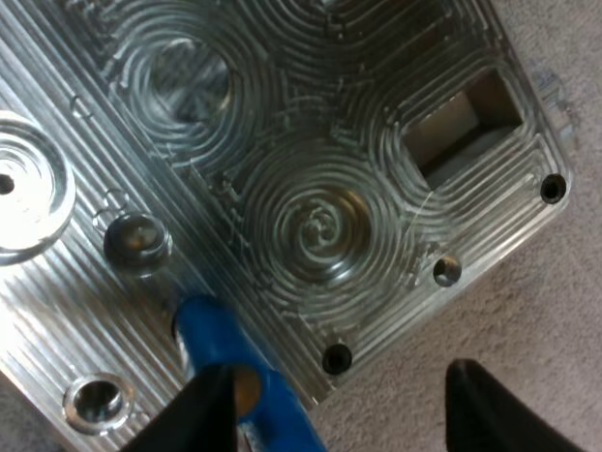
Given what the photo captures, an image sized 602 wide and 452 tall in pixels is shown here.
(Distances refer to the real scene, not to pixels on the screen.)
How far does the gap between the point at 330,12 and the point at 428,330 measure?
15.1cm

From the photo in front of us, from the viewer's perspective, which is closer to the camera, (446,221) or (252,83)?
(252,83)

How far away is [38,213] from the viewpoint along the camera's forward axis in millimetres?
162

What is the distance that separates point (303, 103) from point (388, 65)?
30mm

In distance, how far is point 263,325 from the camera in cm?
18.3

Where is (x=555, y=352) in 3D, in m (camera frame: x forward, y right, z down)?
(0.288, 0.124, 0.062)

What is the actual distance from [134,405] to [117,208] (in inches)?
2.30

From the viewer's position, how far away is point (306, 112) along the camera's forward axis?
0.176 metres

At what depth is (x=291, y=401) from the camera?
0.540ft

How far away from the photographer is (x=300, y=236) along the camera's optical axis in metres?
0.182

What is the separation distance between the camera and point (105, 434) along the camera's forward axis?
0.572 feet

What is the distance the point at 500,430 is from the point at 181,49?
0.417 ft

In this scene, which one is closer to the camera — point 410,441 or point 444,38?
point 444,38

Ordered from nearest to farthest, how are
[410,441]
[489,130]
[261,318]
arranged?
[261,318] → [489,130] → [410,441]

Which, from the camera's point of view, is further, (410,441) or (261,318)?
(410,441)

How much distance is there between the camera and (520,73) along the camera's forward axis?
0.194 meters

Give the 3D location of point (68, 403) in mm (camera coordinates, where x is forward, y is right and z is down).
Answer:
(170, -67, 51)

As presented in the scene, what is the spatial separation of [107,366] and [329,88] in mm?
104

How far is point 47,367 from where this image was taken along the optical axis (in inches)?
6.57

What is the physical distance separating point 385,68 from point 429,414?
6.60 inches

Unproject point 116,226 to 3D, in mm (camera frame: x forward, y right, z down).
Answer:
(166, -52, 0)

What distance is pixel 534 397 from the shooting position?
289 millimetres

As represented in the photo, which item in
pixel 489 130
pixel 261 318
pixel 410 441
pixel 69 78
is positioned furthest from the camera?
pixel 410 441
